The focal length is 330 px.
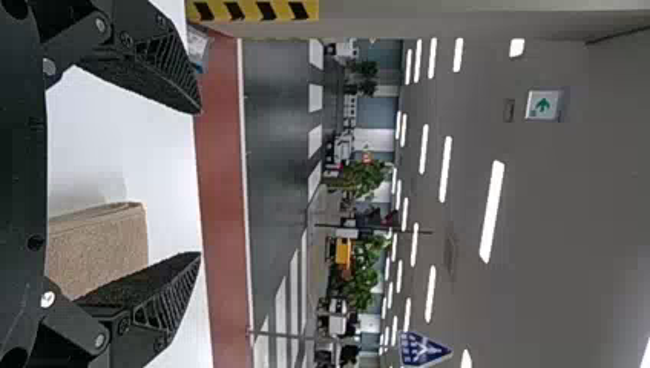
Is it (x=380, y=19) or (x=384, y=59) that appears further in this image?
(x=384, y=59)

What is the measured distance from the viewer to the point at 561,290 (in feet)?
8.532

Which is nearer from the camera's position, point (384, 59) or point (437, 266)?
point (437, 266)

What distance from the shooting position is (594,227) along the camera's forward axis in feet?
7.463

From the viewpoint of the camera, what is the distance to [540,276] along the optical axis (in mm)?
2919

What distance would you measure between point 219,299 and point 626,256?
2958mm

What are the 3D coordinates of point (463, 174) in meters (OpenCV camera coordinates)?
(2.219, -0.137, 5.307)

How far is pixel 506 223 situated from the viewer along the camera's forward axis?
3629 mm

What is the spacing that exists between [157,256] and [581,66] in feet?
10.274

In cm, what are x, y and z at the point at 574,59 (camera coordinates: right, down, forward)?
(195.1, -96.9, 257.5)

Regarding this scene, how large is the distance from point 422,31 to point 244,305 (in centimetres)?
304.3

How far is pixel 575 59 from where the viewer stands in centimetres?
256.0

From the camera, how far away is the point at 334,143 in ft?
32.645

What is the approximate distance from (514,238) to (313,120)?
15.701 feet

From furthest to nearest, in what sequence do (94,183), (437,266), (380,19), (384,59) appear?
(384,59) → (437,266) → (380,19) → (94,183)

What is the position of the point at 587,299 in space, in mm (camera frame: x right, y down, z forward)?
(1839, 821, 2300)

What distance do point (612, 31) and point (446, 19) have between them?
42.96 inches

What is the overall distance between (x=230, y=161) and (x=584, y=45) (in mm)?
2962

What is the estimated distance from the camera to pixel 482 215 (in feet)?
14.455

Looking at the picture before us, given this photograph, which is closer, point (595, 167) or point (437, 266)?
point (595, 167)

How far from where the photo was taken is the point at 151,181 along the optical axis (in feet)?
1.456

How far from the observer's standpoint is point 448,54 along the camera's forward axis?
6644 mm

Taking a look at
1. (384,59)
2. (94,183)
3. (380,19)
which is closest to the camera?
(94,183)
